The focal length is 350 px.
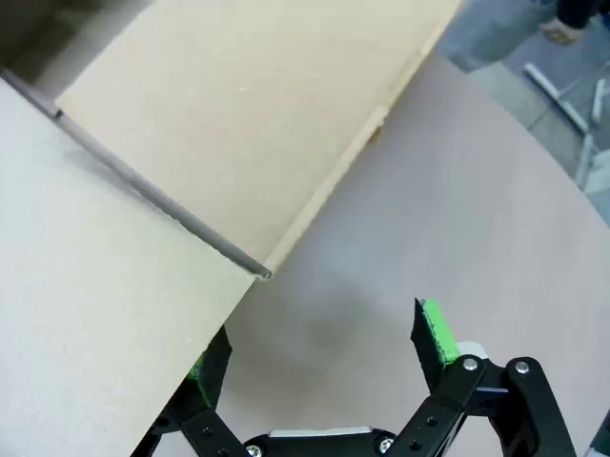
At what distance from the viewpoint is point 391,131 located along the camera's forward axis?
27.3 cm

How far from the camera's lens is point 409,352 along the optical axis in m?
0.249

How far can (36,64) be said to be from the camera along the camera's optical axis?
0.239m

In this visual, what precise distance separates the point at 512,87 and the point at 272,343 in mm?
1433

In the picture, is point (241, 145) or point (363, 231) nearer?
point (241, 145)

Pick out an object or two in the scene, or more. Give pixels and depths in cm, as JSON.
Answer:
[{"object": "box", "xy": [239, 114], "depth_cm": 12.5}]

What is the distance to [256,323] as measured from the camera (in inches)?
9.29

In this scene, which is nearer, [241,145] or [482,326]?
[241,145]

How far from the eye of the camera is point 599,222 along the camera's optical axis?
30.2cm

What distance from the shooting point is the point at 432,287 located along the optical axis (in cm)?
25.8

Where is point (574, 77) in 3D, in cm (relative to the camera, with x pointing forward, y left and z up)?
(125.0, -133.1, 79.1)

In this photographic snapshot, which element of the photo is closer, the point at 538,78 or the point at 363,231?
the point at 363,231

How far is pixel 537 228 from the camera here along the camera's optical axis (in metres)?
0.282

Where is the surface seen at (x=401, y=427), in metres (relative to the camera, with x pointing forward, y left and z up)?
(0.240, -0.073, -0.153)

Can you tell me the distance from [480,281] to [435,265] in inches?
1.86

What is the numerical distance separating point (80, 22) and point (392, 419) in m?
0.472

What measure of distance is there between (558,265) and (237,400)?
1.035 ft

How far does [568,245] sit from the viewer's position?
0.287 m
